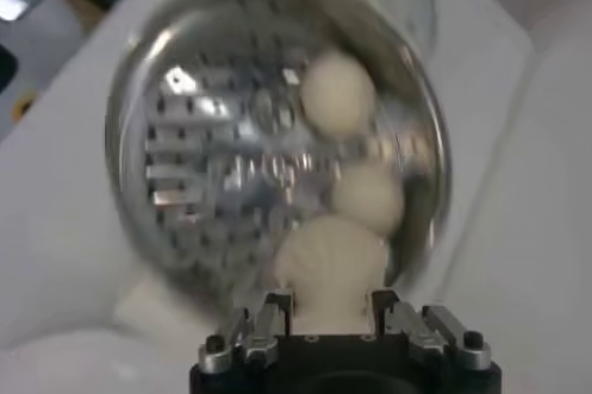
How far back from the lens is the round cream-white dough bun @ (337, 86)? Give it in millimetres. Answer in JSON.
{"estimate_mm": 364}

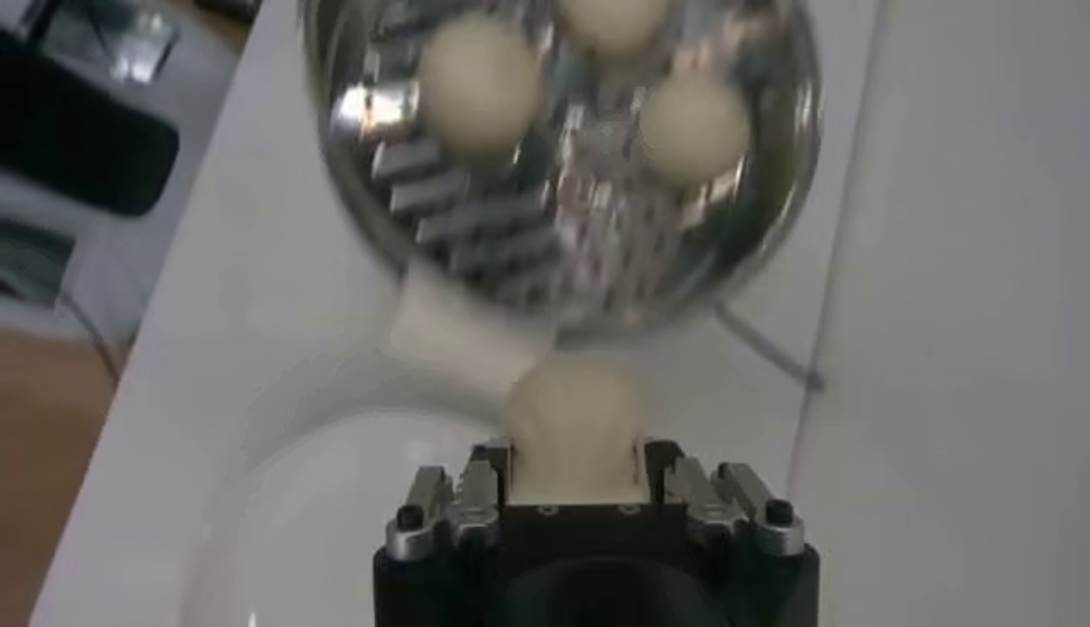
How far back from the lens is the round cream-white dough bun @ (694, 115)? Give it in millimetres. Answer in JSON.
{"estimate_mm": 337}

